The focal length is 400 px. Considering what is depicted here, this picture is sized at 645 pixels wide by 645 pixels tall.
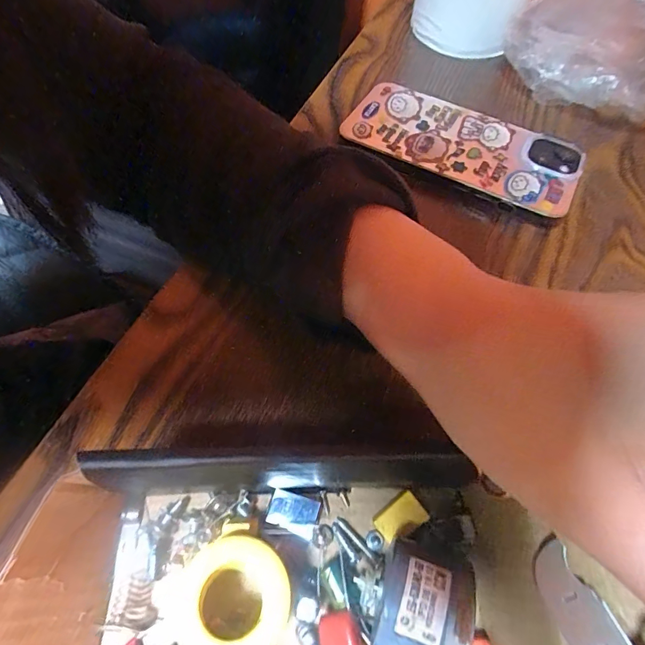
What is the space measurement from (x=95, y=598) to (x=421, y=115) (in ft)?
0.96

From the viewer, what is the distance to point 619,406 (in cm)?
8.1

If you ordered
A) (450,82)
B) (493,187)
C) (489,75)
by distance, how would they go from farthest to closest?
(450,82)
(489,75)
(493,187)

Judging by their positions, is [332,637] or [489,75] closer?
[332,637]

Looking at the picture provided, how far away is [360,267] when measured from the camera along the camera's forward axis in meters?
0.13

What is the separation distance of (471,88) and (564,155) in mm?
136

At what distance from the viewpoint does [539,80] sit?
260 mm

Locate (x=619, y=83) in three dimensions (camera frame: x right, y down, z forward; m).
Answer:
(0.172, -0.139, 0.235)

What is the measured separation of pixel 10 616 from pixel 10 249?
48.1 cm

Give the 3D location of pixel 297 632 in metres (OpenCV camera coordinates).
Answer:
(-0.008, 0.102, 0.133)

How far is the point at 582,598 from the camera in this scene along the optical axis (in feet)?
0.33

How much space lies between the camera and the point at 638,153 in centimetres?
26.0

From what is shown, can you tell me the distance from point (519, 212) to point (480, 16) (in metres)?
0.18

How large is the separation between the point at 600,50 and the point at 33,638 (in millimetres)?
365

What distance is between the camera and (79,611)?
126 millimetres

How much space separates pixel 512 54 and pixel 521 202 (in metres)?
0.12

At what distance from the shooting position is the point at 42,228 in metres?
0.48

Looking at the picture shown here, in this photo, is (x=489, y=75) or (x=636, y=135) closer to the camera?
(x=636, y=135)

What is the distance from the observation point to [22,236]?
47.1cm

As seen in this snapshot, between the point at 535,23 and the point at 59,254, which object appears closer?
the point at 535,23

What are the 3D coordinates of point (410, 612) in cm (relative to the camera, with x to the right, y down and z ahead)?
(2.4, 8.0, 11.1)

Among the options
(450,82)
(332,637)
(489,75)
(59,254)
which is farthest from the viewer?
(59,254)

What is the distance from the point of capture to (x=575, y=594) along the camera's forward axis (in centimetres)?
10.2
